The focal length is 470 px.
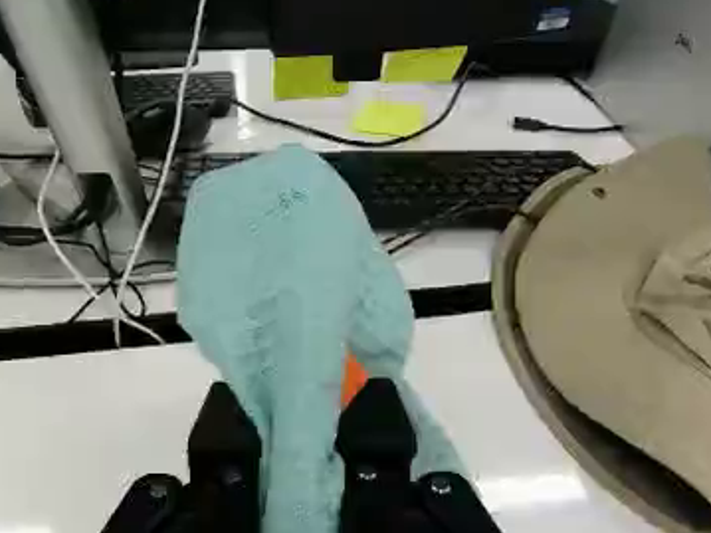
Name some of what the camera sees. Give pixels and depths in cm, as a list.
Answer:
- hat [654, 337]: 34.3 cm
- green towel [288, 258]: 12.6 cm

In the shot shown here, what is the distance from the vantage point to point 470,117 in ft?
2.018

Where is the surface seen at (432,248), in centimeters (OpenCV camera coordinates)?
(6.6, -1.6, 43.0)

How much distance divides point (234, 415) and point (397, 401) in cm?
4.6

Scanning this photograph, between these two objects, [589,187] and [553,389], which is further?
[589,187]

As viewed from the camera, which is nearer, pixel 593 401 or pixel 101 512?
pixel 101 512

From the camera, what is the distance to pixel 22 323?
0.323 m

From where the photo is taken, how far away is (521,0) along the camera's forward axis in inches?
16.22

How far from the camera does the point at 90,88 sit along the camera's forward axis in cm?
28.2

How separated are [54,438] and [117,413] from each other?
0.039m

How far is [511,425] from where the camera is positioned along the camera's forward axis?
0.314 meters

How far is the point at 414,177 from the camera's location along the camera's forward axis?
460mm

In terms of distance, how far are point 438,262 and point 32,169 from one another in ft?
1.340

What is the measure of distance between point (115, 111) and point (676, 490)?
0.422 m

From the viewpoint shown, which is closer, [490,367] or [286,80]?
[490,367]

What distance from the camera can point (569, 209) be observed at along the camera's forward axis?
1.403 feet

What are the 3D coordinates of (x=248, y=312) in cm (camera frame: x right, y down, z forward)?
(-2.9, 1.2, 12.5)

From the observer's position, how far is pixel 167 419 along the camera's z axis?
288 millimetres
